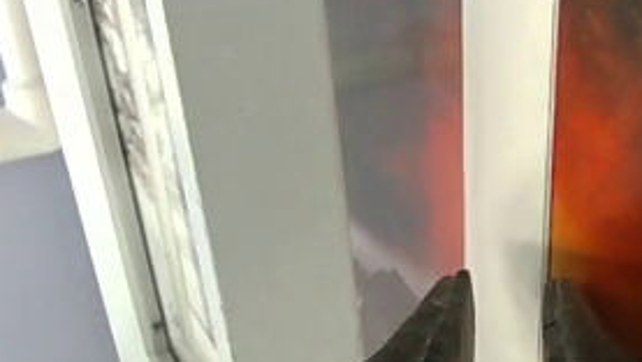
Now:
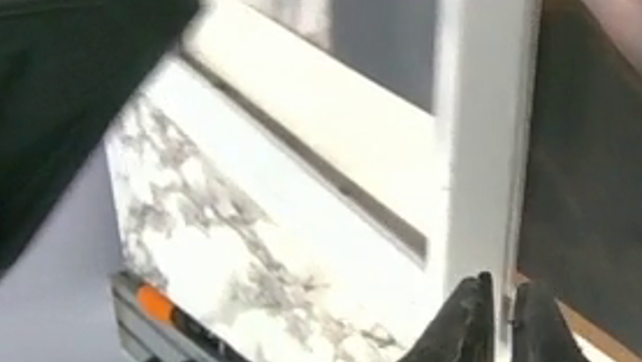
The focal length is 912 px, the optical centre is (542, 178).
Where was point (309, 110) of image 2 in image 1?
out of view
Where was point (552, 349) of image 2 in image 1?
on the gripper
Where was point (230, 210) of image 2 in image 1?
out of view
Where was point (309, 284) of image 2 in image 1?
out of view
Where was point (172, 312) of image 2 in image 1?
out of view
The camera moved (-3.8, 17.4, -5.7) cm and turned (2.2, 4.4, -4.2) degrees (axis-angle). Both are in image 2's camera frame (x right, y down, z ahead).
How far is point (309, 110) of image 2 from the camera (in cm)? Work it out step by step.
Same point in image 1: out of view, so can't triangulate
Depth by eye ≈ 41.9 cm
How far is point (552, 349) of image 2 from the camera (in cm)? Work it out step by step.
Same point in image 1: it moves with the camera, so can't triangulate
Depth by eye ≈ 10.9 cm
